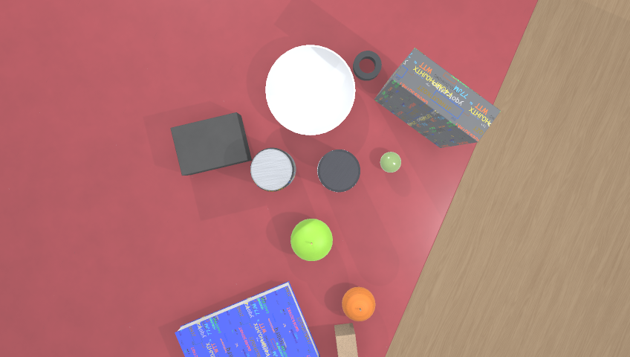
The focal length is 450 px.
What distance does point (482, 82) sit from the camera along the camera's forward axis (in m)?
0.888

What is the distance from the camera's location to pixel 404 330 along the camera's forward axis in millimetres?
1767

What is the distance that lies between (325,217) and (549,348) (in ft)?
4.526

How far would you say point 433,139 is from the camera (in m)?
0.860

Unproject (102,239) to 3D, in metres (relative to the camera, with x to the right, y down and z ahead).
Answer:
(-0.417, 0.121, 0.894)

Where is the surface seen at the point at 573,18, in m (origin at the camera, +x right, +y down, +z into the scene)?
(0.988, -0.613, 1.739)

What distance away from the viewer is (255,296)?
889 millimetres

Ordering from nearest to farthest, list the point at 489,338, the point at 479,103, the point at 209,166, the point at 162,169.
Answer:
the point at 479,103 < the point at 209,166 < the point at 162,169 < the point at 489,338

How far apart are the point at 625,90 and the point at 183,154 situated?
1.726m

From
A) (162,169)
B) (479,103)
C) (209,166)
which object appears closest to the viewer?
(479,103)

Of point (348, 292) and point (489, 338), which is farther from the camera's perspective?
point (489, 338)

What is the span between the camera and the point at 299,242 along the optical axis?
2.710ft

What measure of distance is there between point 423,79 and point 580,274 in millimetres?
1480

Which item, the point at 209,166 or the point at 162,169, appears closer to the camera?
the point at 209,166

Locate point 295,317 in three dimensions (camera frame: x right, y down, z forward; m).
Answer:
(-0.037, 0.263, 0.863)

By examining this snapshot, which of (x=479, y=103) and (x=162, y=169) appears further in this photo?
(x=162, y=169)

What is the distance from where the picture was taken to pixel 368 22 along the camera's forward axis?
88.5 centimetres

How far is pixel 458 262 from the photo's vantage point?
1761mm

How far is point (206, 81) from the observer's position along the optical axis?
2.910 ft

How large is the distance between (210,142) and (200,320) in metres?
0.345

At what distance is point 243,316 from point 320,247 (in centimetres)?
20.4

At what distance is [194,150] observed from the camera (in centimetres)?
83.4

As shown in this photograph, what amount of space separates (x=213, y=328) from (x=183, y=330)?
5.7 cm
